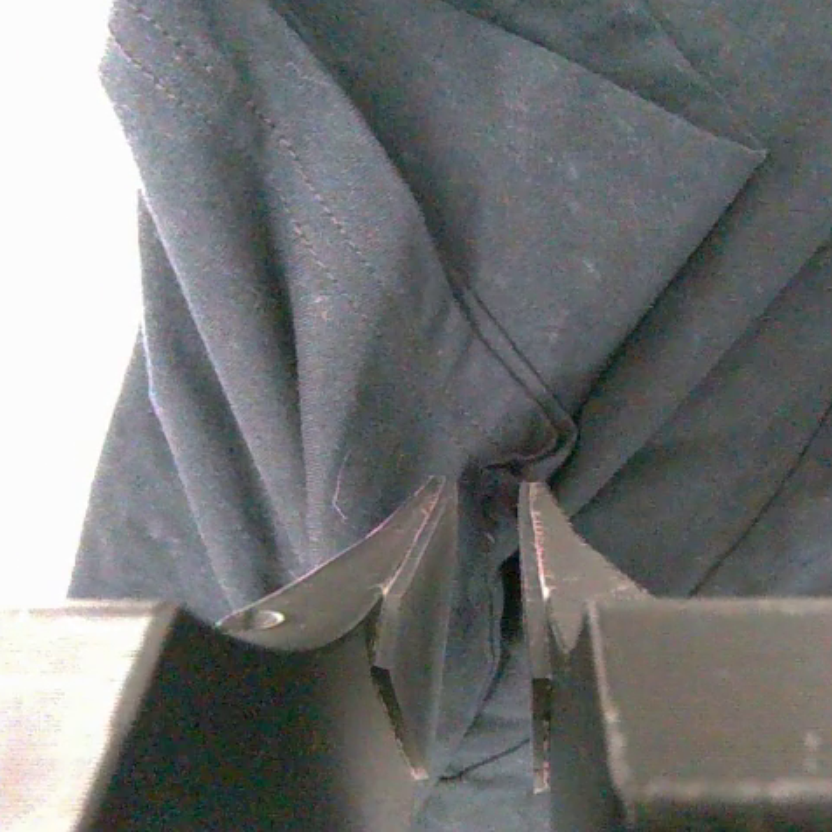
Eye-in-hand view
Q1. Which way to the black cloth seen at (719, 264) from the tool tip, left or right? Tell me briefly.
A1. Hmm, right.

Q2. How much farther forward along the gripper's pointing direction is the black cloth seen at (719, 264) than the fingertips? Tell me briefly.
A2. 3.7 cm in the pointing direction.

